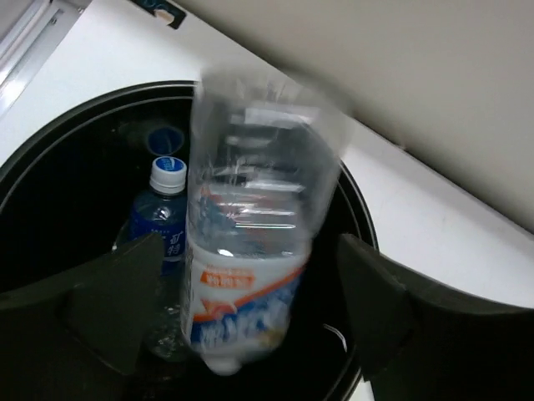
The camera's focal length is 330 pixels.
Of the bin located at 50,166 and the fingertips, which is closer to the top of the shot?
The bin located at 50,166
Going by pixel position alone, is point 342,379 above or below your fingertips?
Below
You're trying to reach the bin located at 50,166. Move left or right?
Left
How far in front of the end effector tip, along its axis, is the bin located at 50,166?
About 59 mm
